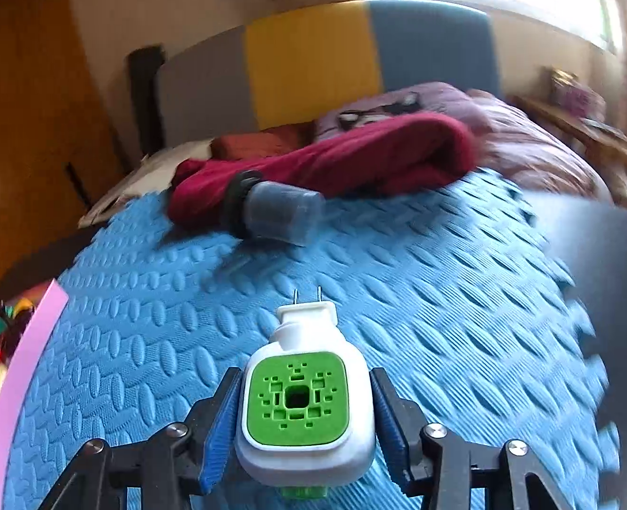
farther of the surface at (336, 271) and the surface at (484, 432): surface at (336, 271)
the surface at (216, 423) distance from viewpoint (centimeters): 7.5
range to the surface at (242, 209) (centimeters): 21.3
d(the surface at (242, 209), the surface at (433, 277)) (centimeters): 14.4
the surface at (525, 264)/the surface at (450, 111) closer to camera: surface at (525, 264)
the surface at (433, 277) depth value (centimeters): 18.2
